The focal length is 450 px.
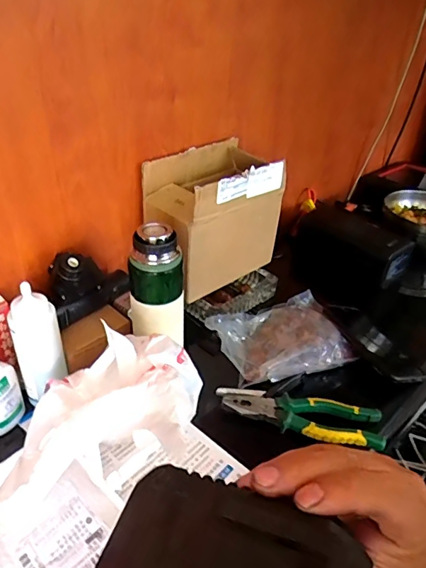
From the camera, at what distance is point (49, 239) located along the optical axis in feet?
1.916

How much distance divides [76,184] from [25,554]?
0.407 meters

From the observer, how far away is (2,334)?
1.798ft

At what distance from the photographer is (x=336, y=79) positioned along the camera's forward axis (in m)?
0.885

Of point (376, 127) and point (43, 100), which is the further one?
point (376, 127)

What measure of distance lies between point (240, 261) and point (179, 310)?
19.0cm

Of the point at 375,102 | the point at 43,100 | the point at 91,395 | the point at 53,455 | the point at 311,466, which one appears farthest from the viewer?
the point at 375,102

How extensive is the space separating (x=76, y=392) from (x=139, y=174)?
31.6 cm

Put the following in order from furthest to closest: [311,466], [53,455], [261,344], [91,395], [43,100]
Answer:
[261,344], [43,100], [91,395], [53,455], [311,466]

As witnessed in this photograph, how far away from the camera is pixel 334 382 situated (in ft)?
2.134

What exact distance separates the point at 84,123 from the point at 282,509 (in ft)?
1.598

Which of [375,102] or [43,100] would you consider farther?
[375,102]

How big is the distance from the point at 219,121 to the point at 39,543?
23.47 inches

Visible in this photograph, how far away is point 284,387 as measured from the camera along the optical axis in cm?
57.7

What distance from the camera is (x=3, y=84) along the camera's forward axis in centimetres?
47.7

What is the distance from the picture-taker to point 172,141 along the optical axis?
2.161ft

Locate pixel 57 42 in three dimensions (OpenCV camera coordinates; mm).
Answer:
(-170, -263, 495)

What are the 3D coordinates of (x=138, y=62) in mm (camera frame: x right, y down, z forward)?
(-94, -277, 568)

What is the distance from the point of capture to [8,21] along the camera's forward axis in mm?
456

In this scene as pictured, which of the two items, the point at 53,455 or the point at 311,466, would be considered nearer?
the point at 311,466

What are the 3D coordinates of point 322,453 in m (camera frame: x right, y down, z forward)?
(0.058, 0.089, 0.238)

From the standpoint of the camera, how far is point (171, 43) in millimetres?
590

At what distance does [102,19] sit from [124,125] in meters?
0.121
